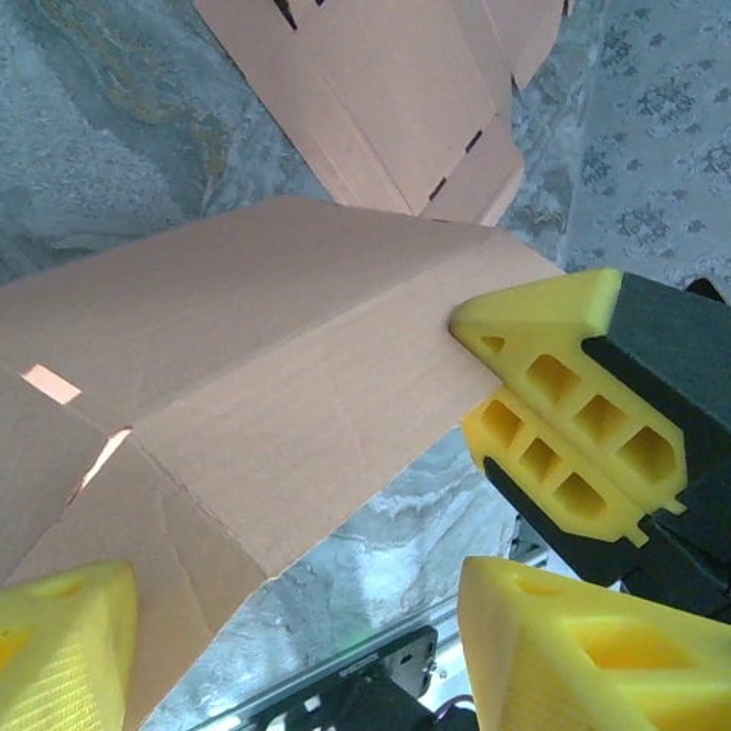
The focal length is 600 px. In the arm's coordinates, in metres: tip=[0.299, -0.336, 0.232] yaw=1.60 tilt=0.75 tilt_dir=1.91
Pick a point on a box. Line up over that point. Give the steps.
Box: at (183, 402)
Where the gripper would land: (285, 584)
Error right in the image ~ 0.001 m
Error up in the image ~ 0.024 m
Image right, in the arm's axes = (cos(yaw), sin(yaw)) = (cos(1.60), sin(1.60)) = (-0.029, 1.000)
Image up, in the arm's axes = (-sin(yaw), cos(yaw)) = (-1.000, -0.029)
Move = error right * image right + error up * image up = 0.001 * (-0.029, 1.000) + 0.024 * (-1.000, -0.029) = (-0.024, 0.000) m
Target = tip + move = (0.299, -0.336) + (-0.024, 0.000) = (0.275, -0.336) m
Distance to move = sqrt((-0.024)**2 + 0.000**2) = 0.024 m
Lined up already (within 0.02 m)? 0.024 >= 0.02, so no
